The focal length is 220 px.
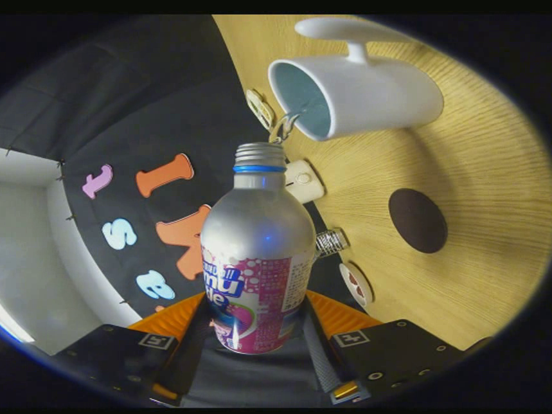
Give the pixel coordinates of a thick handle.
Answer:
[355, 30]

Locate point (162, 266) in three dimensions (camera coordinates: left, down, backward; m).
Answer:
(0.491, 0.328, -0.821)

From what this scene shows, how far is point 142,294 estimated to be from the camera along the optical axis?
2.821 ft

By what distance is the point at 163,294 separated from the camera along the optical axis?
829 millimetres

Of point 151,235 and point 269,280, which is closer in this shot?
point 269,280

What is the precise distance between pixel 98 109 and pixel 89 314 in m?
1.863

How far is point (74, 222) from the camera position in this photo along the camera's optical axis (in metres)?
0.901

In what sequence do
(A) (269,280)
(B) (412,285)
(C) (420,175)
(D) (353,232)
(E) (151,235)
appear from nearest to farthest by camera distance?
(A) (269,280), (C) (420,175), (B) (412,285), (D) (353,232), (E) (151,235)

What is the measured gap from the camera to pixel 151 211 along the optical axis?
0.823 meters

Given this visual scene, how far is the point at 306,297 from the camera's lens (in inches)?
4.98

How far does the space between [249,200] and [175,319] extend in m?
0.090

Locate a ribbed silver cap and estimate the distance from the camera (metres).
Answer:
[331,242], 0.515 metres

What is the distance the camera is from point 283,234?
97mm

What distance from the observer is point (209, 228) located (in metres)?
0.102

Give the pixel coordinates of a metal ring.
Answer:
(277, 134)

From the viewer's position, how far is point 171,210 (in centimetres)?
81.6

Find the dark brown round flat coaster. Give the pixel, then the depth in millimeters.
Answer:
(418, 220), 193 millimeters

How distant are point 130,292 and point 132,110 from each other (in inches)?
49.92

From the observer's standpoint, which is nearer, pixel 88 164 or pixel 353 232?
pixel 353 232

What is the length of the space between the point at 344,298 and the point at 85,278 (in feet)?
5.253

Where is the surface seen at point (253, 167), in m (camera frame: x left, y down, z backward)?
(0.010, -0.025, -0.105)
